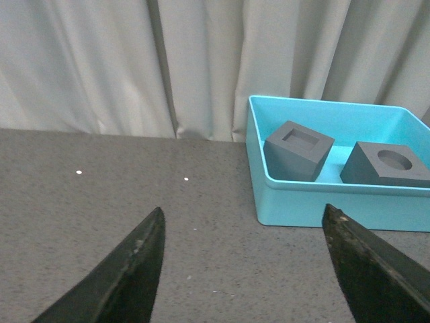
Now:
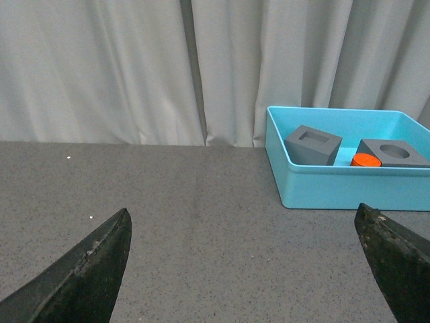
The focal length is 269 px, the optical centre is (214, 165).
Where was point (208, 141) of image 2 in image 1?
[179, 133]
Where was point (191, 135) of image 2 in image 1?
[159, 125]
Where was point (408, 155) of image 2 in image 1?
[410, 166]
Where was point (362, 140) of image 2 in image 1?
[357, 144]
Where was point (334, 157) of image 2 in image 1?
[322, 164]
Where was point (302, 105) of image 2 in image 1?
[290, 94]
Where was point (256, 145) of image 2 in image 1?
[235, 139]
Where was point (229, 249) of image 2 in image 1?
[185, 282]
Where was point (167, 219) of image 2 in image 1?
[115, 237]
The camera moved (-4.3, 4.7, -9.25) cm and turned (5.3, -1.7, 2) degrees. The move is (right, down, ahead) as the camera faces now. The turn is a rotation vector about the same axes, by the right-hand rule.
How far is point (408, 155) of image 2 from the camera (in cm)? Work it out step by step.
Same point in image 1: (410, 166)
Lens distortion: small
Without the rotation = (410, 166) rotated by (-5.3, 1.7, -2) degrees = (424, 184)
Disparity in y = 184 − 155 = 29 px
Pixels from centre = 184 − 165 = 19 px
Depth = (focal length × move down − pixels from centre × move ahead) ÷ disparity = (269 × 4.7 − 19 × (-9.25)) ÷ 29 = (1264.3 − (-175.75)) ÷ 29 = 1440.05 ÷ 29 = 49.7 cm
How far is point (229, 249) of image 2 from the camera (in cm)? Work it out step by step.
Same point in image 1: (185, 282)
Lens distortion: small
Without the rotation = (185, 282) rotated by (-5.3, 1.7, -2) degrees = (197, 313)
Disparity in y = 313 − 249 = 64 px
Pixels from centre = 313 − 165 = 148 px
Depth = (focal length × move down − pixels from centre × move ahead) ÷ disparity = (269 × 4.7 − 148 × (-9.25)) ÷ 64 = (1264.3 − (-1369)) ÷ 64 = 2633.3 ÷ 64 = 41.1 cm
